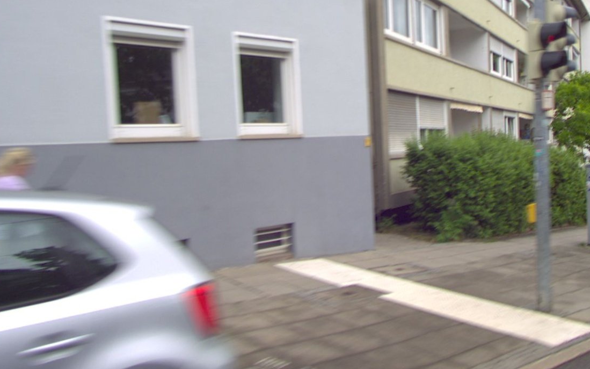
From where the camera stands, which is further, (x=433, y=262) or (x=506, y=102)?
(x=506, y=102)

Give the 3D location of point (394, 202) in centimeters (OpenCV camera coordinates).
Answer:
(239, 40, 1253)

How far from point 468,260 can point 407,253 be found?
1.06 m

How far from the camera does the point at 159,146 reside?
7091 millimetres

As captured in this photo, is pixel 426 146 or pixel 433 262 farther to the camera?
pixel 426 146

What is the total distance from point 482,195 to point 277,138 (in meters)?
5.02

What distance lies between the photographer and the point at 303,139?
852 centimetres

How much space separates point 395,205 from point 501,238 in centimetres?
254

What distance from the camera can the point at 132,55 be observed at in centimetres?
1012

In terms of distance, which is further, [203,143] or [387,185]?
[387,185]

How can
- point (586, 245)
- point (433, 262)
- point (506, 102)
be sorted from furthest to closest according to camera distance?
point (506, 102), point (586, 245), point (433, 262)

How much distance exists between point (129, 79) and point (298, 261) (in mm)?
6193

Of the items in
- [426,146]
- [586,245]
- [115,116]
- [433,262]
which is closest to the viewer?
[115,116]

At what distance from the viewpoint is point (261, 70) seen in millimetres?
11024

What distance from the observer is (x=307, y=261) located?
27.1ft

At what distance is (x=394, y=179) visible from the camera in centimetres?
1267

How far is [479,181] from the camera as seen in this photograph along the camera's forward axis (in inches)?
423

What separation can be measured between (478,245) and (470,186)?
1234 millimetres

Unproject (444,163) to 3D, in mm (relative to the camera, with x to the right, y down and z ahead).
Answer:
(3143, -419, 10999)

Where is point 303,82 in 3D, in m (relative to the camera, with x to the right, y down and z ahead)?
(0.16, -1.58, 8.53)

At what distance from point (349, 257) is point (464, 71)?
10602mm

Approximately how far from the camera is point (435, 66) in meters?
14.9

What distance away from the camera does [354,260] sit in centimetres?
851
